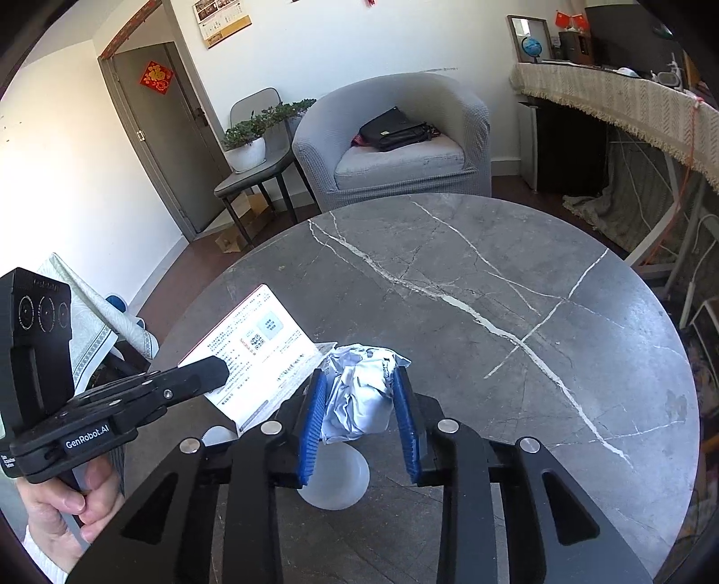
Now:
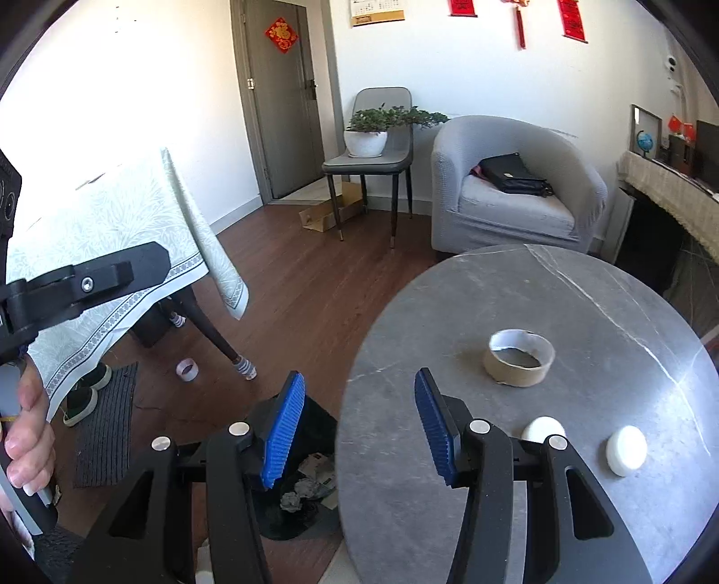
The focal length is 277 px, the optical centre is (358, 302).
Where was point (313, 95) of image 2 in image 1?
[204, 122]
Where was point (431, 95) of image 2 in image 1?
[296, 84]
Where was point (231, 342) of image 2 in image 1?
hidden
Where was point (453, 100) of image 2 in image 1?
[319, 81]
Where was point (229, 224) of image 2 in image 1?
[163, 274]
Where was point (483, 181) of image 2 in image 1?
[363, 148]
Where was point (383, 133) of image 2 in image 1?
[256, 141]
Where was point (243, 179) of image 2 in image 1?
[162, 227]
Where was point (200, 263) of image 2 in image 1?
[109, 333]
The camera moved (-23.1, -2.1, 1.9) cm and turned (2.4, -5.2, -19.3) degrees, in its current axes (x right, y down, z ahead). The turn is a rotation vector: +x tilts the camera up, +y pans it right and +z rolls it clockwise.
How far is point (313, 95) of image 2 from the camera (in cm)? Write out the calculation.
Same point in image 1: (204, 122)
Lens distortion: too large to triangulate
Estimated depth ~ 212.6 cm
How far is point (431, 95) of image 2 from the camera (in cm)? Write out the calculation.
Same point in image 1: (296, 84)
Lens distortion: too large to triangulate
Estimated depth ~ 117.0 cm
